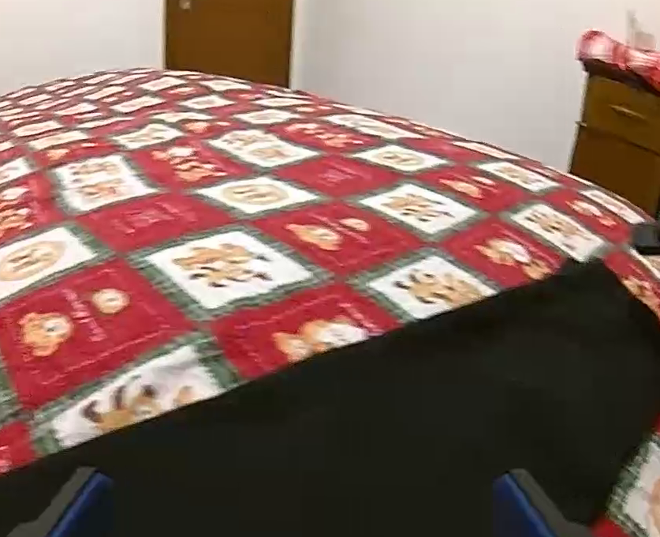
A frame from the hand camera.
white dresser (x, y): Not visible.
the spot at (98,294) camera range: 0.25m.
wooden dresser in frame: Y.
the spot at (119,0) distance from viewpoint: 2.00m.
